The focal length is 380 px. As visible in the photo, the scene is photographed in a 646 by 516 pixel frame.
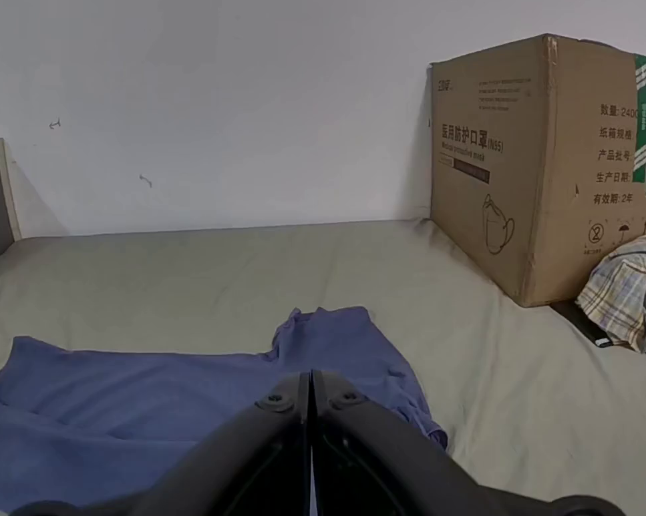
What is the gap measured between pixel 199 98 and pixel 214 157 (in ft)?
0.613

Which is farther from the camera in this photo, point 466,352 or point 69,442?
point 466,352

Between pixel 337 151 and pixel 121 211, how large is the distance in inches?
29.17

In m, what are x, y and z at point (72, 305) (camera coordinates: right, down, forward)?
(-0.526, 0.114, 0.690)

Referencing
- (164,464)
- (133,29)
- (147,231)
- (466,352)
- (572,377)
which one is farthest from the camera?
(147,231)

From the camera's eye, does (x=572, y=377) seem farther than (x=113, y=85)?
No

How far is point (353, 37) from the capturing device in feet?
3.206

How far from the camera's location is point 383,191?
1169 millimetres

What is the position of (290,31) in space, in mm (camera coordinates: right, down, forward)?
(-93, -651, 963)

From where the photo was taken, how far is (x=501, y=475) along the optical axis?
338mm

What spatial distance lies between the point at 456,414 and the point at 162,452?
0.349 meters

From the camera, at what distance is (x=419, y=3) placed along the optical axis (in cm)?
93.3

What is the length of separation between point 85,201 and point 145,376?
0.910 meters

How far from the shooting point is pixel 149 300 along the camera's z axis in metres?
0.719

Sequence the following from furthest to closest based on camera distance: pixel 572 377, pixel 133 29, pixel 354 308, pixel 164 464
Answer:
pixel 133 29, pixel 354 308, pixel 572 377, pixel 164 464

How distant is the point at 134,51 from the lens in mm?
952

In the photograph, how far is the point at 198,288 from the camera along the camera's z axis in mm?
771

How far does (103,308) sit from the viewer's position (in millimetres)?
684

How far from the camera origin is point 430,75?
1030 millimetres

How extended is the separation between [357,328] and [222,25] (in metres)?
0.928

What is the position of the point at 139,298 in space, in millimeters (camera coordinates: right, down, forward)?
(-379, 91, 732)

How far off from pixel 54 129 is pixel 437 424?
1355 mm

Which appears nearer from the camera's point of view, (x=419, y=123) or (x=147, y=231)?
(x=419, y=123)
